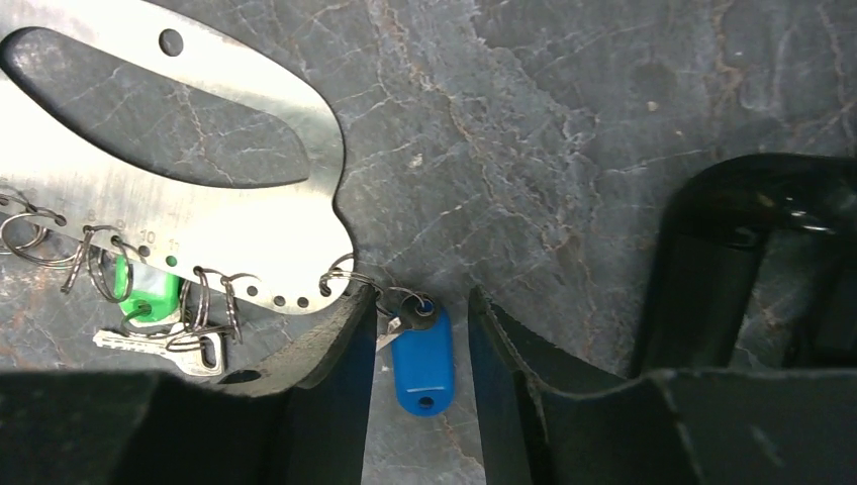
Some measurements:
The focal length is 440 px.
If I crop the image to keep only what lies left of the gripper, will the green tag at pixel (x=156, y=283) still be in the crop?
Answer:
yes
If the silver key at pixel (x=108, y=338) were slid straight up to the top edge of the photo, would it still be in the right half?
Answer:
no
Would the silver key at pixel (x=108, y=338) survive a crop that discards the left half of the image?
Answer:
no
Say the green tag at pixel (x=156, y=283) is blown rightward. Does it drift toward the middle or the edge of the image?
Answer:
the middle
